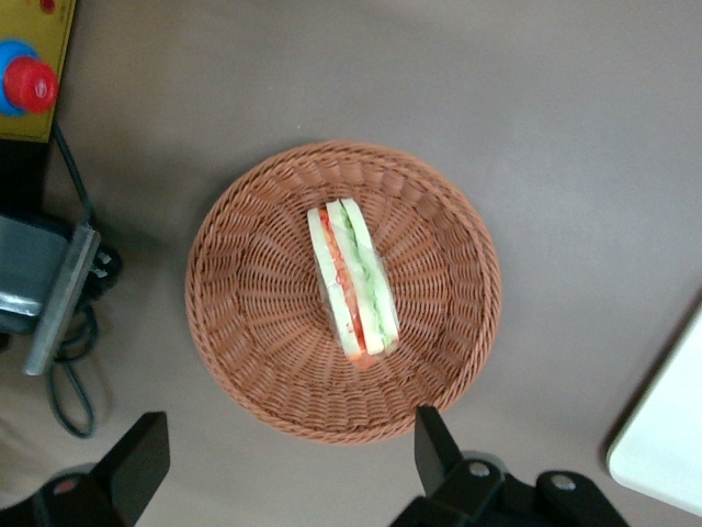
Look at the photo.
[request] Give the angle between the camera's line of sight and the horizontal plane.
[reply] 78 degrees
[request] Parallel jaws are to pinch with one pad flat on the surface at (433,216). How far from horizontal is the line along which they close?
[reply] 26 degrees
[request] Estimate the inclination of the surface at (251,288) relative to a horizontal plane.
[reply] 7 degrees
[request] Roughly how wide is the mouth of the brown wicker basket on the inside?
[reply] 274 mm
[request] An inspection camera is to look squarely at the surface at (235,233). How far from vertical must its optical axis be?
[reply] 63 degrees
